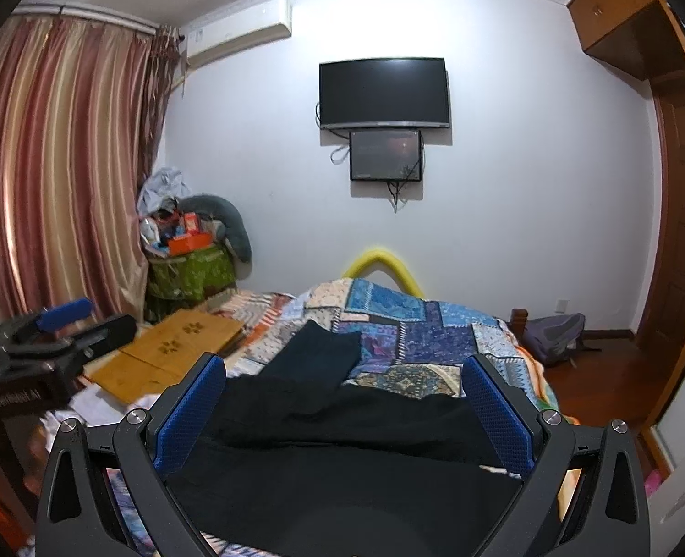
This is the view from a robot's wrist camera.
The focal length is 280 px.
Point to a backpack, then give the depth in cm.
[554, 336], 126 cm
Straight-line distance, the spot at [363, 518] to the spot at [196, 250]? Report lengths in cm.
162 cm
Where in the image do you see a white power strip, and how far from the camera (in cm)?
There isn't a white power strip in this view.
In this picture, how far from the camera is the spot at [434, 215]? Report lengths in cm.
154 cm
Does this frame include the pants? Return a boolean.
True
